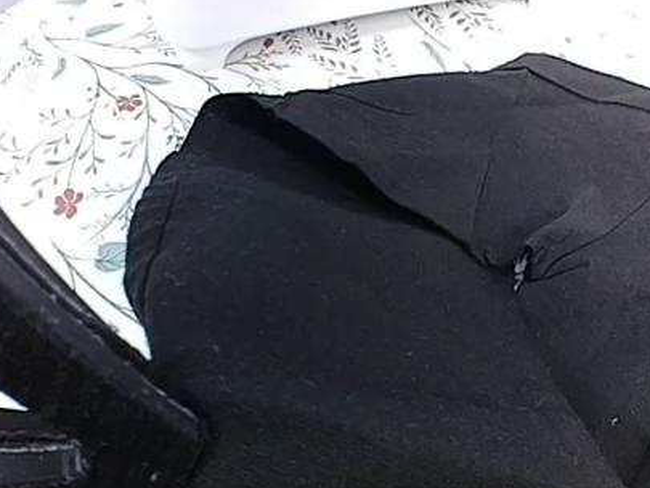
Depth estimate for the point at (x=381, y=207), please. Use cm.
Roughly 23 centimeters from the viewpoint.
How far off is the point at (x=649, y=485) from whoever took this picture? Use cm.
Looks like 18 centimeters.
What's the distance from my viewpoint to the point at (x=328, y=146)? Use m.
0.24 meters.
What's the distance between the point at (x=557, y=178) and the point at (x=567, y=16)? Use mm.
roughly 188 millimeters
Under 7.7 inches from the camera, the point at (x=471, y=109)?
nope
